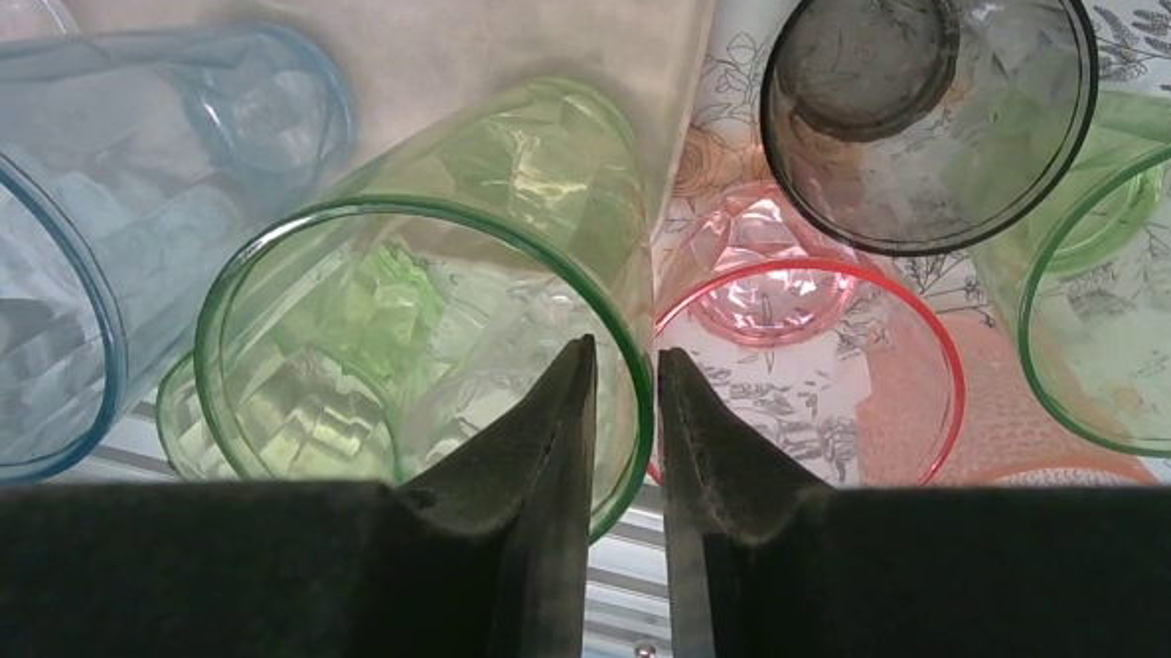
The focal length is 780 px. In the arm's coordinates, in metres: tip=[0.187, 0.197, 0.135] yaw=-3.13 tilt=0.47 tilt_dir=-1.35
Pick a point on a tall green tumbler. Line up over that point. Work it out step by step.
Tall green tumbler: pixel (1126, 289)
Going straight down, the gripper lands at: (668, 177)
Offset right in the image ≈ 0.154 m
Offset up in the image ≈ -0.033 m
Image right, in the arm's axes = (cos(yaw), sin(yaw)) = (cos(-3.13), sin(-3.13)) = (-1.000, -0.012)
Image up, in the arm's axes = (-sin(yaw), cos(yaw)) = (0.012, -1.000)
Move = offset right × image right + offset up × image up = 0.154 × (-1.000, -0.012) + (-0.033) × (0.012, -1.000) = (-0.154, 0.031) m
New position = tip + move = (0.187, 0.197) + (-0.154, 0.031) = (0.033, 0.228) m
Distance to move = √((-0.154)² + 0.031²) = 0.157 m
Lined up to begin with (within 0.02 m)? 0.157 ≥ 0.02, so no
